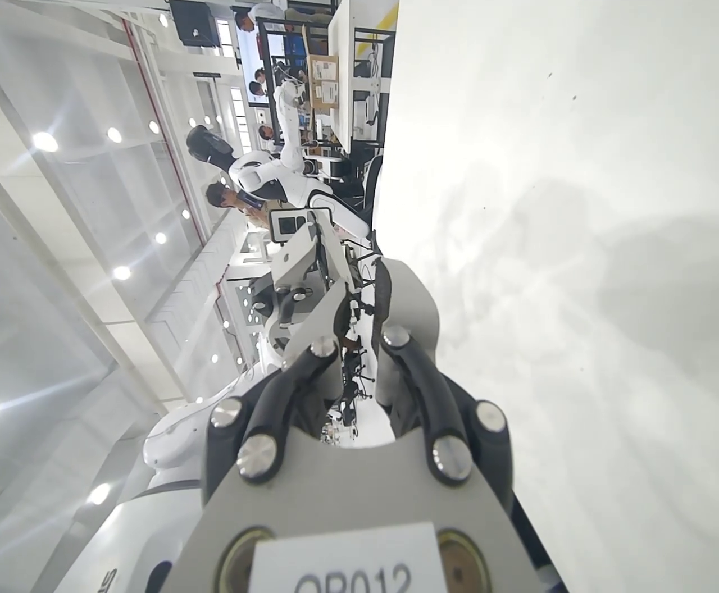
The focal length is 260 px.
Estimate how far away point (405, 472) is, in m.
0.055
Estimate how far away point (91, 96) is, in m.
3.367
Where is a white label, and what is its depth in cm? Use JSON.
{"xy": [342, 562], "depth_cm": 4.2}
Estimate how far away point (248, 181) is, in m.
1.526
